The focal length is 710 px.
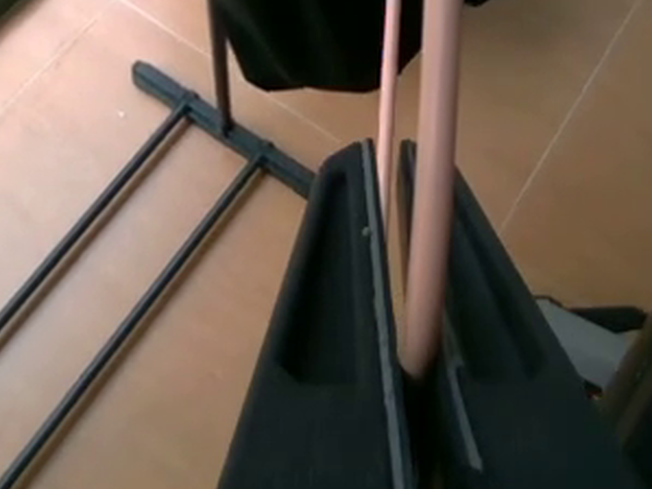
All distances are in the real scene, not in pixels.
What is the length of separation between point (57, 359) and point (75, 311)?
0.088 m

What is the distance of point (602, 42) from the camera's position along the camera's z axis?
1.519m

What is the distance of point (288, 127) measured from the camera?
4.664 feet

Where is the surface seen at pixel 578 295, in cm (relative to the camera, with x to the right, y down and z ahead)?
(48.1, 9.6, 134.9)

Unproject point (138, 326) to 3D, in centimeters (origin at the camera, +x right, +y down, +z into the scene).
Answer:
(-33.5, 14.6, 129.3)

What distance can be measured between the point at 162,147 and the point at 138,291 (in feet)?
0.959

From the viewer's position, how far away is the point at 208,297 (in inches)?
51.99

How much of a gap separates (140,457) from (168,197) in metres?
0.473

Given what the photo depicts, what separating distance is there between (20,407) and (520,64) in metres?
1.166

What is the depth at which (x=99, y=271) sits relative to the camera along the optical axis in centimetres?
131.8

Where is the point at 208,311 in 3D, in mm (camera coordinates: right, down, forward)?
(-213, 120, 1314)

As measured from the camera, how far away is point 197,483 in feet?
4.008

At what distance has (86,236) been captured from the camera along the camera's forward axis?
4.383 feet

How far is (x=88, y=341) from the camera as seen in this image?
127.8 centimetres

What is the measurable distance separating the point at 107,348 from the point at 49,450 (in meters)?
0.190

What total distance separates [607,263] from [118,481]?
3.183 feet

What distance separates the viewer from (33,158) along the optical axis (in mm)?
1381

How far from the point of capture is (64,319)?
1.287 meters
